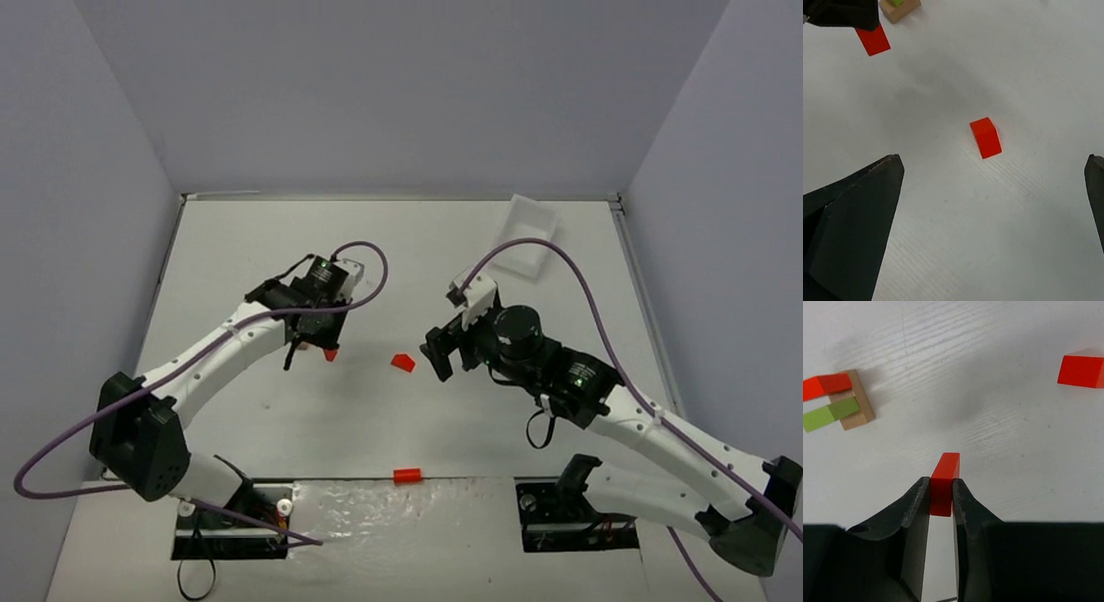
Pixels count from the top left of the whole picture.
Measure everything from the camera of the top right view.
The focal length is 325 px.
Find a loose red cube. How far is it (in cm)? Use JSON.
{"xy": [985, 138], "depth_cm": 37.2}
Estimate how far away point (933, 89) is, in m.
0.412
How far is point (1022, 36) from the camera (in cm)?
43.8
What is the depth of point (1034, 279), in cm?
34.1
